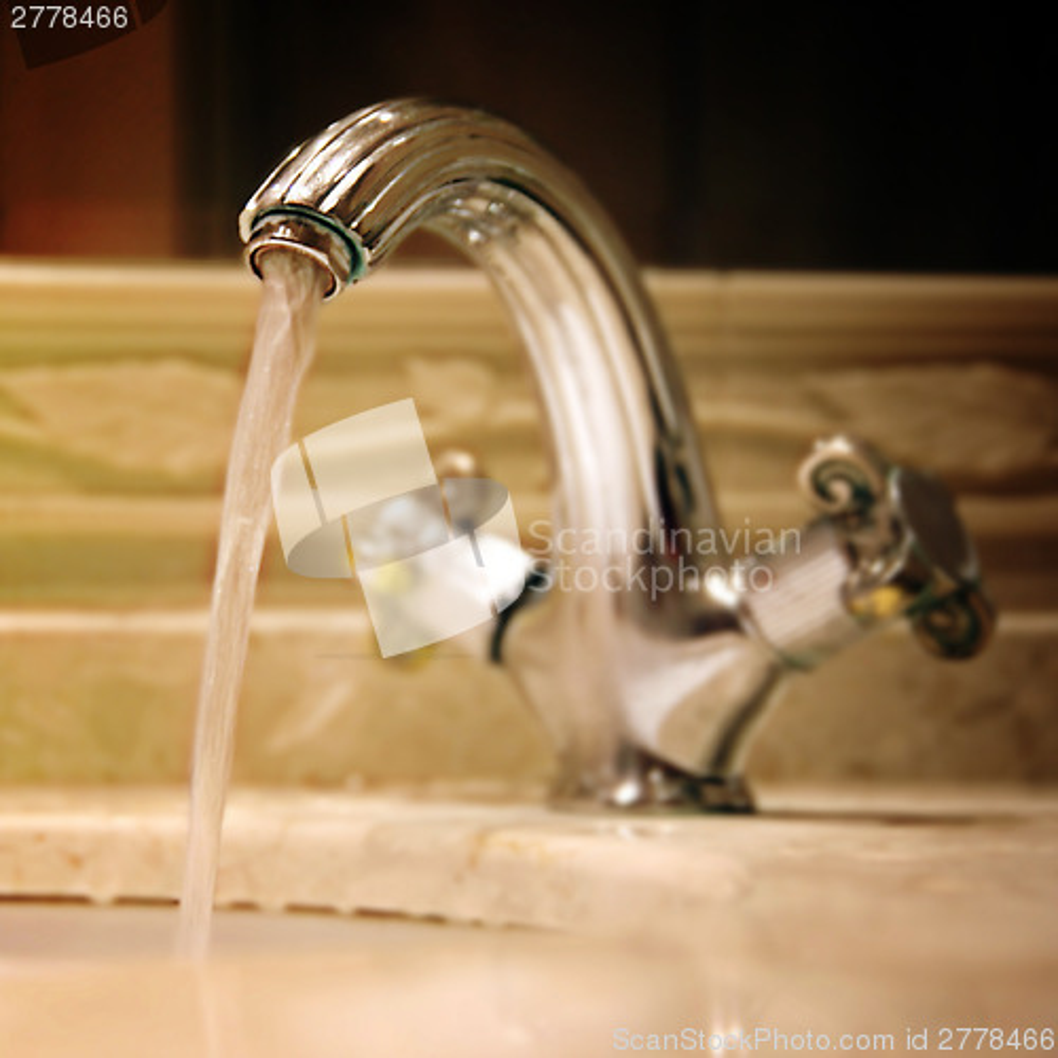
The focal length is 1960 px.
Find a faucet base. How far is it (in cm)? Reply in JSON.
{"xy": [665, 790], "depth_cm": 47.7}
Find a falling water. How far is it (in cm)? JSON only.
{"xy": [242, 563], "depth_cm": 40.7}
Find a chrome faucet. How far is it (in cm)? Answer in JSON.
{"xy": [627, 468], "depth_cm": 47.8}
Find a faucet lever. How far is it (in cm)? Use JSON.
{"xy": [900, 546], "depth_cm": 46.1}
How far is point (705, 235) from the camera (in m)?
0.629
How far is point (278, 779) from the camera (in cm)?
59.1
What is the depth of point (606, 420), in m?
0.477
